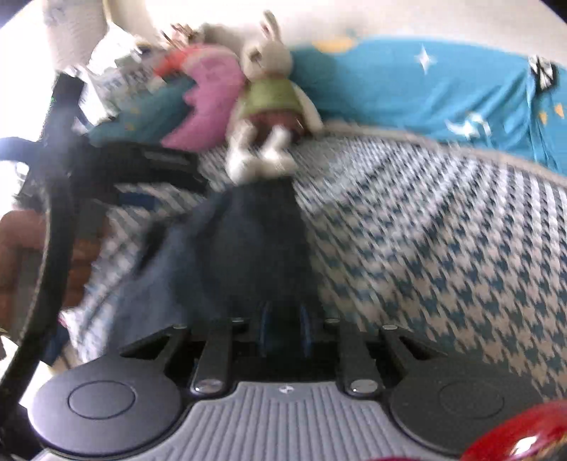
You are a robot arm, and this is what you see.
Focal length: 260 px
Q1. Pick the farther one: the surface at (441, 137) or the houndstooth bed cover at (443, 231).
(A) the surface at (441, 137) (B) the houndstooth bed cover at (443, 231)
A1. (A) the surface at (441, 137)

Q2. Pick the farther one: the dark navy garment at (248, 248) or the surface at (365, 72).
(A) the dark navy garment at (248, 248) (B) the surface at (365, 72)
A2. (B) the surface at (365, 72)

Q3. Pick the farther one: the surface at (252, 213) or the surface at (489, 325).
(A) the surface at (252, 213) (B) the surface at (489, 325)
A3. (A) the surface at (252, 213)

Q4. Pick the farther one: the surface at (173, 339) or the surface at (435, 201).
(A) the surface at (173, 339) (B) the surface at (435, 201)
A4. (B) the surface at (435, 201)

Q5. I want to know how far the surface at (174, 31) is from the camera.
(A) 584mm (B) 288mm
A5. (A) 584mm

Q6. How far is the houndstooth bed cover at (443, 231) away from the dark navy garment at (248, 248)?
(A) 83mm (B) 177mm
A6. (B) 177mm

